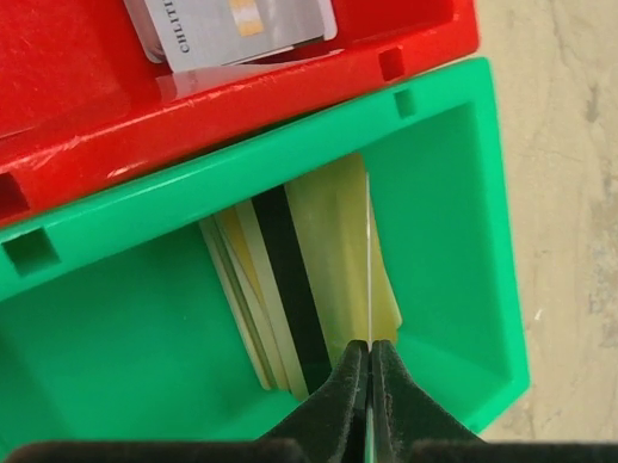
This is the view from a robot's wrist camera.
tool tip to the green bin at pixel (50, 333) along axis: 0.9 centimeters
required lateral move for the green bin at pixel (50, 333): Left
